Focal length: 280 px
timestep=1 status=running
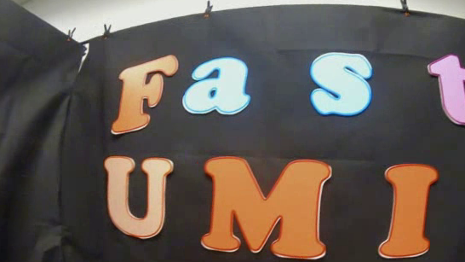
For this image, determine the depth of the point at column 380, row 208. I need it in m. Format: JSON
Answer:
{"estimate_m": 0.641}
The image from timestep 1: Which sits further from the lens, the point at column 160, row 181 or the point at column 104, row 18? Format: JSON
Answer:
{"estimate": "point at column 104, row 18"}
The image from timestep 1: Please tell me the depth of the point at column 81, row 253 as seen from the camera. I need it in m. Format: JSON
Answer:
{"estimate_m": 0.881}
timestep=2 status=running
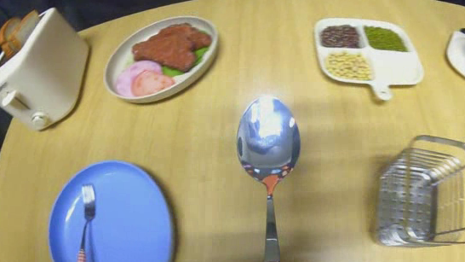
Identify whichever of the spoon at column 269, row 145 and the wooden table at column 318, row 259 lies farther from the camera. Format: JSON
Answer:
{"estimate": "wooden table"}
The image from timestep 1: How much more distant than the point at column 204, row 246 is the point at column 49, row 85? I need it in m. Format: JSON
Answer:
{"estimate_m": 0.229}
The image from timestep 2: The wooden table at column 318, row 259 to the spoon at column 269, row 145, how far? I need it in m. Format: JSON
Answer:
{"estimate_m": 0.168}
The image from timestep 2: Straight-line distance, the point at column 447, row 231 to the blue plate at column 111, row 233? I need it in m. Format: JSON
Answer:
{"estimate_m": 0.422}
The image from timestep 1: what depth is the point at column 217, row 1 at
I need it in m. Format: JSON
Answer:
{"estimate_m": 1.167}
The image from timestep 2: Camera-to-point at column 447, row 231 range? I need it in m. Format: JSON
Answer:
{"estimate_m": 0.234}
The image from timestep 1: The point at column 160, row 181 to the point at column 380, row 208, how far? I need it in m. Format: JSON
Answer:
{"estimate_m": 0.657}
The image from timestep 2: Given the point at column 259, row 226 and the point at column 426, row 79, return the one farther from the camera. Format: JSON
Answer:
{"estimate": "point at column 426, row 79"}
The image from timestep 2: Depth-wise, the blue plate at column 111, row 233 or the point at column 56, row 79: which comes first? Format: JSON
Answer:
{"estimate": "blue plate at column 111, row 233"}
